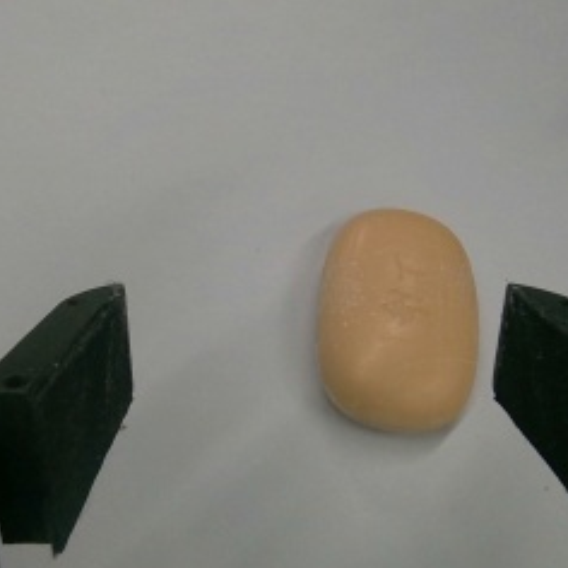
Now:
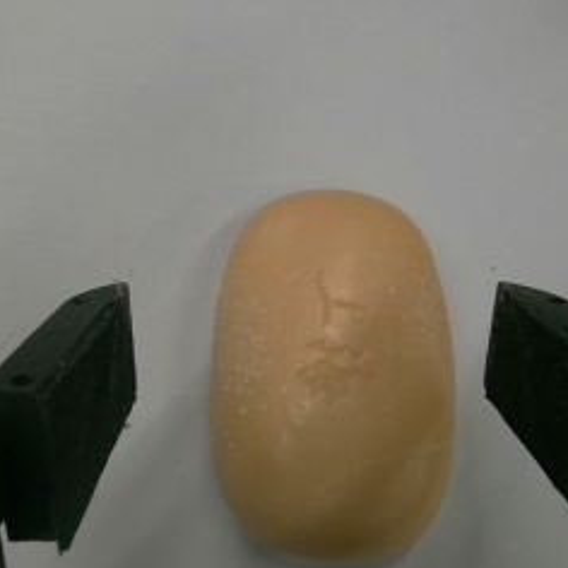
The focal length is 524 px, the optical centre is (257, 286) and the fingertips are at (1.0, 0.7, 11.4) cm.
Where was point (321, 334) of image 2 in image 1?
[397, 286]
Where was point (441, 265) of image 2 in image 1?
[472, 262]
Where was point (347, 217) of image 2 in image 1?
[414, 224]
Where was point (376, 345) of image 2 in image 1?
[432, 297]
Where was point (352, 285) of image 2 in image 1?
[417, 261]
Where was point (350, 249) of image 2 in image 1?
[415, 241]
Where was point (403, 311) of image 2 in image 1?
[449, 281]
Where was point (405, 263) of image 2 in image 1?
[450, 254]
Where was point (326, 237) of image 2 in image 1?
[400, 233]
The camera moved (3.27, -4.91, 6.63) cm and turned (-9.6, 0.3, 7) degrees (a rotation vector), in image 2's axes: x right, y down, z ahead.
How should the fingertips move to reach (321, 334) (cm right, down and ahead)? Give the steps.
Match in image 1: (397, 286)
Lens distortion: small
With the camera's turn undone = (397, 286) rotated by (9.6, -0.3, -7) degrees = (390, 180)
Disparity in y = 180 − 334 = -154 px
Pixels from centre = 180 − 286 = -106 px
Depth = (focal length × move down − pixels from centre × move ahead) ÷ disparity = (524 × (-4.91) − (-106) × 6.63) ÷ (-154) = (-2572.84 − (-702.78)) ÷ (-154) = -1870.06 ÷ (-154) = 12.1 cm
Right of the camera = (x − centre x) × depth ÷ focal length = (321 − 257) × 12.1 ÷ 524 = 1.5 cm
Down from the camera = (y − centre y) × depth ÷ focal length = (334 − 286) × 12.1 ÷ 524 = 1.1 cm
Offset = (right, down, depth) − fingertips = (1.5, 1.1, 12.1) − (1.0, 0.7, 11.4) = (0.5, 0.4, 0.7) cm
Would the fingertips close on that exact spot? maybe
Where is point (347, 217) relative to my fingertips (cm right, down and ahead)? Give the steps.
Match in image 1: (414, 224)
Lens distortion: small
With the camera's turn undone = (414, 224) rotated by (9.6, -0.3, -7) degrees = (402, 113)
Disparity in y = 113 − 217 = -104 px
Pixels from centre = 113 − 286 = -173 px
Depth = (focal length × move down − pixels from centre × move ahead) ÷ disparity = (524 × (-4.91) − (-173) × 6.63) ÷ (-104) = (-2572.84 − (-1146.99)) ÷ (-104) = -1425.85 ÷ (-104) = 13.7 cm
Right of the camera = (x − centre x) × depth ÷ focal length = (347 − 257) × 13.7 ÷ 524 = 2.4 cm
Down from the camera = (y − centre y) × depth ÷ focal length = (217 − 286) × 13.7 ÷ 524 = -1.8 cm
Offset = (right, down, depth) − fingertips = (2.4, -1.8, 13.7) − (1.0, 0.7, 11.4) = (1.4, -2.5, 2.3) cm
Would the fingertips close on that exact spot? no
